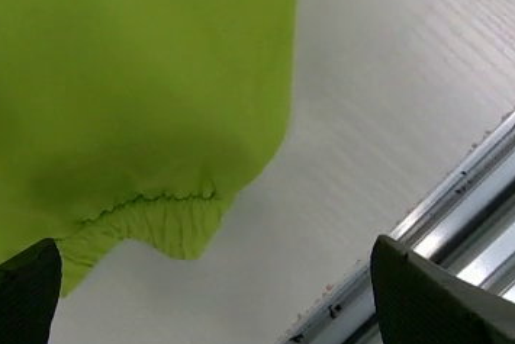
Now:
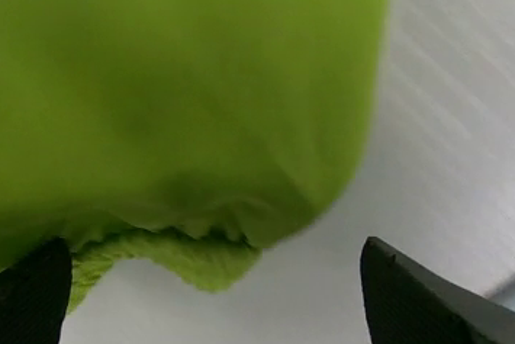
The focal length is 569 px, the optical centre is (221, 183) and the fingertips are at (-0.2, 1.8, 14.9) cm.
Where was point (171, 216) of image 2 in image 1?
[165, 180]
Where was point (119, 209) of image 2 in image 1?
[133, 172]
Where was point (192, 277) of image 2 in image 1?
[171, 248]
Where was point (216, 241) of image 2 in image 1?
[195, 200]
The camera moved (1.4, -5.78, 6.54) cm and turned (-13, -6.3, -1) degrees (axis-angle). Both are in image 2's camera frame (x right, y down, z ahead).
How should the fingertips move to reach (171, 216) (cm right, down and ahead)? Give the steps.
Same point in image 1: (165, 180)
Lens distortion: small
Without the rotation = (165, 180) rotated by (13, 6.3, 1) degrees = (229, 48)
Disparity in y = 48 - 216 = -168 px
Pixels from centre = 48 - 183 = -135 px
Depth = (focal length · move down - pixels from centre · move ahead) / disparity = (569 · (-5.78) - (-135) · 6.54) / (-168) = (-3288.82 - (-882.9)) / (-168) = -2405.92 / (-168) = 14.3 cm
Right of the camera = (x - centre x) · depth / focal length = (171 - 221) · 14.3 / 569 = -1.3 cm
Down from the camera = (y - centre y) · depth / focal length = (216 - 183) · 14.3 / 569 = 0.8 cm
Offset = (right, down, depth) - fingertips = (-1.3, 0.8, 14.3) - (-0.2, 1.8, 14.9) = (-1.1, -1.0, -0.6) cm
Would closing now pinch that exact spot? maybe
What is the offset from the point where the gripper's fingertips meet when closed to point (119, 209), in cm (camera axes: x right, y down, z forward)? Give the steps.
Same point in image 1: (133, 172)
Lens distortion: small
Without the rotation = (133, 172) rotated by (13, 6.3, 1) degrees = (196, 40)
Disparity in y = 40 - 209 = -169 px
Pixels from centre = 40 - 183 = -143 px
Depth = (focal length · move down - pixels from centre · move ahead) / disparity = (569 · (-5.78) - (-143) · 6.54) / (-169) = (-3288.82 - (-935.22)) / (-169) = -2353.6 / (-169) = 13.9 cm
Right of the camera = (x - centre x) · depth / focal length = (119 - 221) · 13.9 / 569 = -2.5 cm
Down from the camera = (y - centre y) · depth / focal length = (209 - 183) · 13.9 / 569 = 0.6 cm
Offset = (right, down, depth) - fingertips = (-2.5, 0.6, 13.9) - (-0.2, 1.8, 14.9) = (-2.3, -1.2, -1.0) cm
Would closing now pinch that exact spot? maybe
